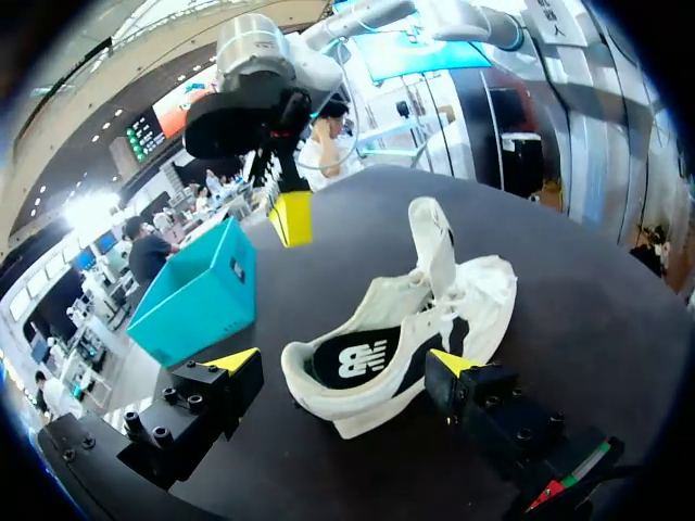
How far apart, point to point, are the dark insole at (353, 358) and the spot at pixel (235, 88)? [millimeters]
Answer: 280 mm.
Work out how much farther the spot at pixel (332, 212) lies from the camera than the spot at pixel (421, 343) does. [millimeters]
Answer: 540 mm.
Give the depth of the dark insole at (353, 358) relative to the camera. [millimeters]
Answer: 201 mm.
Tell me the distance from the camera to the spot at pixel (324, 405). [millimeters]
Answer: 168 mm.
Compute the depth of the spot at pixel (370, 417) in camera coordinates. [millimeters]
Answer: 191 mm.
How far away does the spot at pixel (476, 132) sit from the point where this was shot? [millimeters]
Answer: 1527 mm.
Depth reading at the spot at pixel (235, 88)? [millimeters]
Answer: 148 mm.
Estimate depth: the spot at pixel (376, 118). [millimeters]
Answer: 4231 mm.
